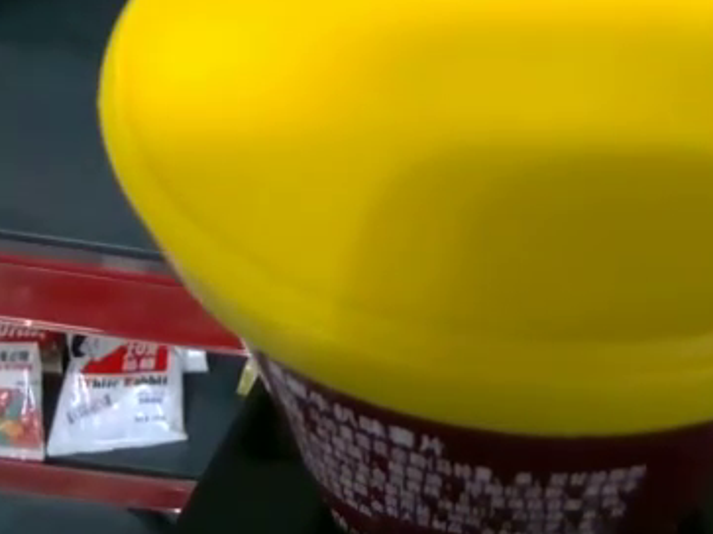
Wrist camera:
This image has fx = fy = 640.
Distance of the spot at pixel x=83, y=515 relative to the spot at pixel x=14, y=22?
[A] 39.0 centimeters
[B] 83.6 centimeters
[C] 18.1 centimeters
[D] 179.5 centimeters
B
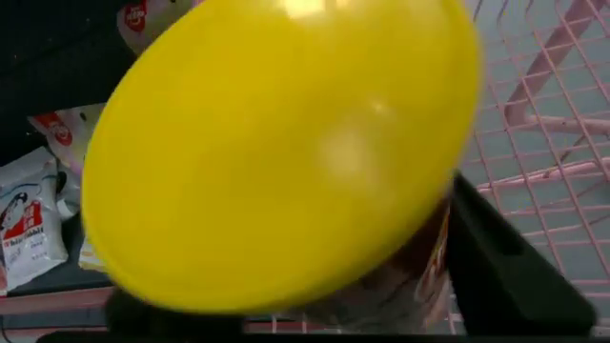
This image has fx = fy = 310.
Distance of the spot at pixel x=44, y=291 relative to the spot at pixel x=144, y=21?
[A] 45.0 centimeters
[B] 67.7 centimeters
A
